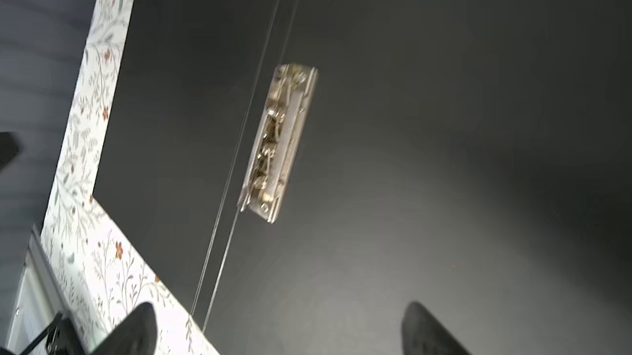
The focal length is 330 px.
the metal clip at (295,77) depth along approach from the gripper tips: 6.0 inches
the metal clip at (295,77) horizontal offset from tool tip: 0.5 inches to the right
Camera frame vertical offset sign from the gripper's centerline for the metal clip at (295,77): up
